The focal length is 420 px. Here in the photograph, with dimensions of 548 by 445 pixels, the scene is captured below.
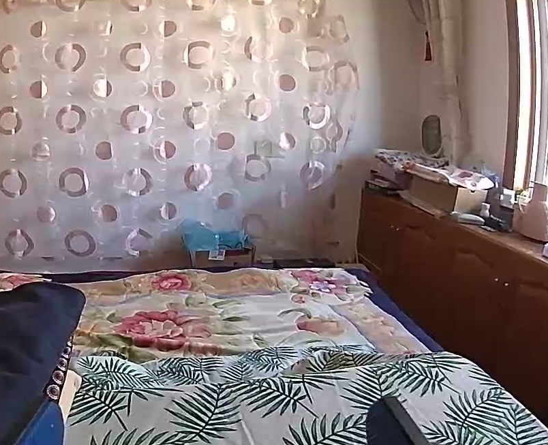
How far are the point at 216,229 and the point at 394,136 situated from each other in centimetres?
113.9

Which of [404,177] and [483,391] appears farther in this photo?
[404,177]

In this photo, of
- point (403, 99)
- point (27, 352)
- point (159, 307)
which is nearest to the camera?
point (27, 352)

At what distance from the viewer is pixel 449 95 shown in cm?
200.8

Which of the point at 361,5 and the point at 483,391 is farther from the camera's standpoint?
the point at 361,5

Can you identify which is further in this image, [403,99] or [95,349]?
[403,99]

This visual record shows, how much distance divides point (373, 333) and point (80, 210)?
145.8 centimetres

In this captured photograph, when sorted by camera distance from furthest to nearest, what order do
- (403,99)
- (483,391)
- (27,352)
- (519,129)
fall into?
(403,99) > (519,129) > (483,391) > (27,352)

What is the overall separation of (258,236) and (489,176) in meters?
1.209

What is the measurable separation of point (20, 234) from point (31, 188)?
0.240 meters

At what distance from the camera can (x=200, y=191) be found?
205.7cm

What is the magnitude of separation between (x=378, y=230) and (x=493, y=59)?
111.6 centimetres

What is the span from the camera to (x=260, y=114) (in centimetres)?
206.8

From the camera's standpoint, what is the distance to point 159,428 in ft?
1.166

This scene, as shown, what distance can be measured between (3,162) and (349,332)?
169.8 centimetres

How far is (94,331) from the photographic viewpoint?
1026mm

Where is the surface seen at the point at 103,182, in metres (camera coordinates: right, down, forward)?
(-0.800, -0.210, 1.887)

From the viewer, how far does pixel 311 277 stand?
1546 mm

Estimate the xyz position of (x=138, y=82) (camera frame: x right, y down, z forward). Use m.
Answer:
(-0.615, -0.684, 1.851)

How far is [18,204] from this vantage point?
5.766 ft

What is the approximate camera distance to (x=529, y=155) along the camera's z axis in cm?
172.6

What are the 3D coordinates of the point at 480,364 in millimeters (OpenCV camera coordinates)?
(845, 523, 1477)

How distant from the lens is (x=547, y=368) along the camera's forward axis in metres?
1.170
